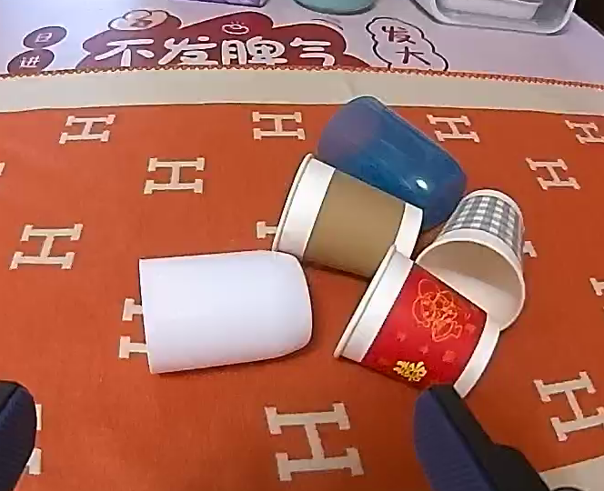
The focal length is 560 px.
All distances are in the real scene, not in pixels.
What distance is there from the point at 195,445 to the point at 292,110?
0.37 metres

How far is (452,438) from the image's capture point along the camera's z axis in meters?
0.10

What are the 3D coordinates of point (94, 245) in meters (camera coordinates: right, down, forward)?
(-0.154, 0.000, 0.397)

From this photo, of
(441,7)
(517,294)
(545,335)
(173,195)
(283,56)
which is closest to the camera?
(517,294)

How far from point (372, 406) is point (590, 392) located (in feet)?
0.54

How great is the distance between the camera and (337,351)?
331mm

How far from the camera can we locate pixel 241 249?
413 millimetres

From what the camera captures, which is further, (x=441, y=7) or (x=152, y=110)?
(x=441, y=7)

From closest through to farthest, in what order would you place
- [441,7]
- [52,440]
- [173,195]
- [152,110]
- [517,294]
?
[52,440], [517,294], [173,195], [152,110], [441,7]

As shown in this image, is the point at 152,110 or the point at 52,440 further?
the point at 152,110

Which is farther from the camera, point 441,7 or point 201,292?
point 441,7

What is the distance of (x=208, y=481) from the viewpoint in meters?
0.28

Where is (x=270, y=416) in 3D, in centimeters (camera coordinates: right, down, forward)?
(-1.7, 10.0, 31.9)

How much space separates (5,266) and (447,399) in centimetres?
35.9

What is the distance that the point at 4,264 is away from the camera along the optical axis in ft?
1.23

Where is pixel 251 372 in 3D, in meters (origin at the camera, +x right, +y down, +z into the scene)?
(-0.030, 0.078, 0.338)

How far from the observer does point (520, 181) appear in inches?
20.50

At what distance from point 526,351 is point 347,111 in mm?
232

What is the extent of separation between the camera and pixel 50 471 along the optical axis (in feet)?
0.89

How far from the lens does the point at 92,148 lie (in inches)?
19.04

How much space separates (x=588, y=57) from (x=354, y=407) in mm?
759

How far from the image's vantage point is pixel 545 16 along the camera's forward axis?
79.9 cm

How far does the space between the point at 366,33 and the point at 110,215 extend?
0.47 metres
